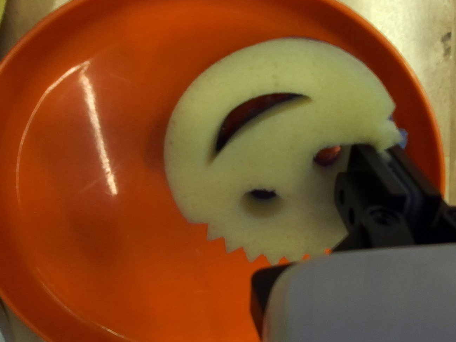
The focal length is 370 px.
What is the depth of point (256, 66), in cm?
13.7
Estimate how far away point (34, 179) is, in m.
0.205
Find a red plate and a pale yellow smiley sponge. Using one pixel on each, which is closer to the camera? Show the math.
Red plate: at (63, 235), depth ≈ 22.0 cm
Pale yellow smiley sponge: at (287, 122), depth ≈ 14.4 cm
Compare the depths: 14.4 < 22.0
Answer: pale yellow smiley sponge
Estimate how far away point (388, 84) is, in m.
0.184
